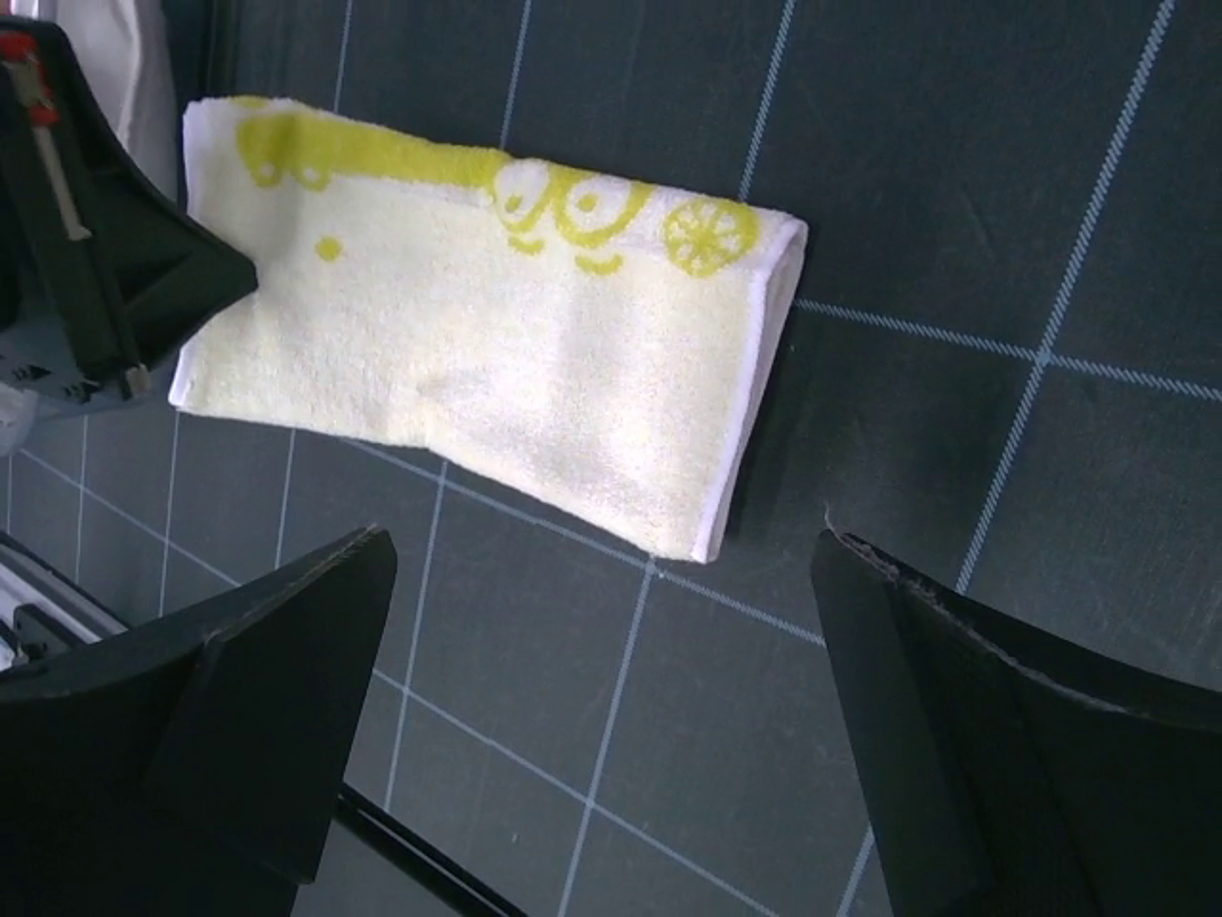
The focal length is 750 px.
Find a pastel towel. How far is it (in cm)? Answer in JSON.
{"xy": [562, 329], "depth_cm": 27.9}
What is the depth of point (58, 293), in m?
0.194
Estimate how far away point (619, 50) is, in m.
0.275
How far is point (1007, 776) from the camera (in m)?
0.079
